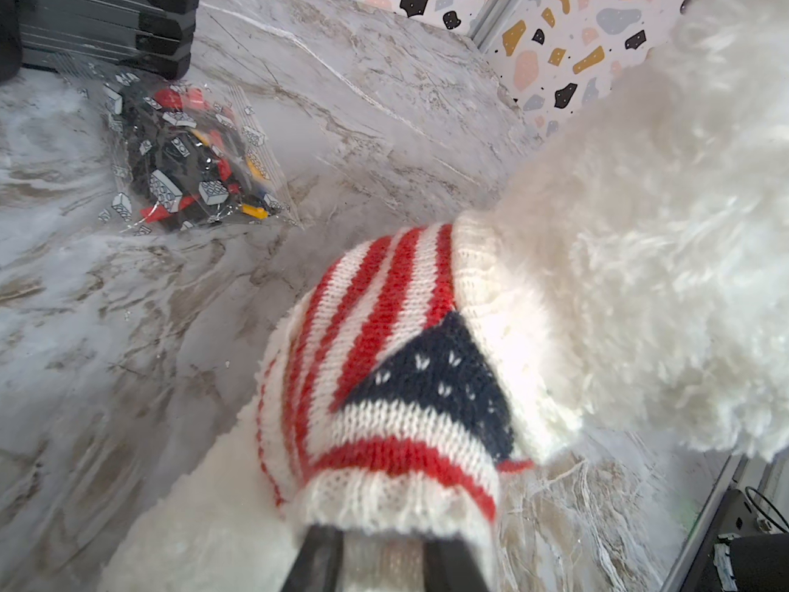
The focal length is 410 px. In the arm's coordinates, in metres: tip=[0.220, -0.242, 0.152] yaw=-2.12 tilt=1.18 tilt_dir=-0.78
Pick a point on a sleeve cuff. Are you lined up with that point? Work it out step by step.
Sleeve cuff: at (386, 493)
Spot straight below the gripper: (378, 526)
Error right in the image: about -0.010 m
Error up in the image: about 0.002 m
Image right, in the arm's axes = (cos(yaw), sin(yaw)) = (cos(-2.12), sin(-2.12)) = (-0.522, -0.853)
Image up, in the arm's axes = (-sin(yaw), cos(yaw)) = (0.853, -0.522)
Move = error right * image right + error up * image up = -0.010 * (-0.522, -0.853) + 0.002 * (0.853, -0.522) = (0.007, 0.007) m
New position = tip + move = (0.220, -0.242) + (0.007, 0.007) = (0.227, -0.235) m
Distance to move = sqrt(0.007^2 + 0.007^2) = 0.010 m
Lined up (within 0.02 m)? 0.010 < 0.02, so yes
